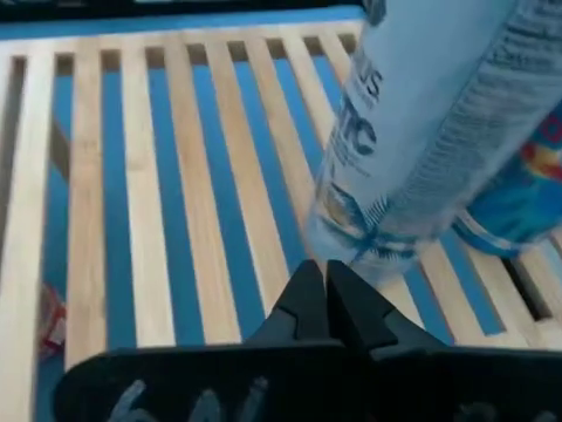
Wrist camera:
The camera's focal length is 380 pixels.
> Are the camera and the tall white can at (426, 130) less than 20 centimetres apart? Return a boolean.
True
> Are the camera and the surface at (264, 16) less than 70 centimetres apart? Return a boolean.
True
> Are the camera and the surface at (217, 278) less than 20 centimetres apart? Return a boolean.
True
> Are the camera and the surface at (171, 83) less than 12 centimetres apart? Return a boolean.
False
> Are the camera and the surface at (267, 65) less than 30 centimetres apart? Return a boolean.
True
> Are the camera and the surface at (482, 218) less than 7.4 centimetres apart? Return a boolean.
False
